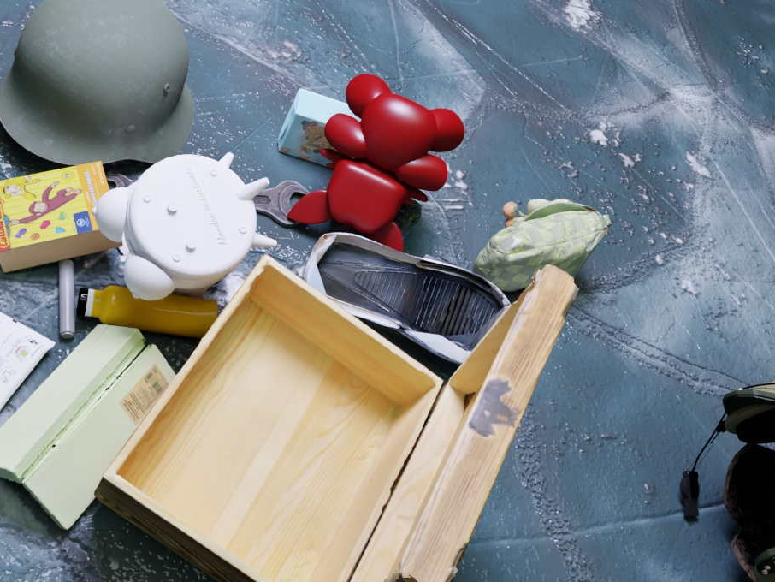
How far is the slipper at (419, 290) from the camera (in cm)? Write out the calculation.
Edges: (313, 246), (488, 330)
Actual size across the view ≈ 23.1 cm
Apparent size = sqrt((488 - 313)^2 + (330 - 246)^2) = 194 px
Focal length ≈ 780 px
Depth = focal length * actual size / apparent size = 780 * 23.1 / 194 = 92.9 cm
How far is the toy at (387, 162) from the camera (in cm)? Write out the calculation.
Edges: (372, 74), (311, 224)
Actual size across the view ≈ 19.6 cm
Apparent size = sqrt((372 - 311)^2 + (224 - 74)^2) = 162 px
Depth = focal length * actual size / apparent size = 780 * 19.6 / 162 = 94.4 cm
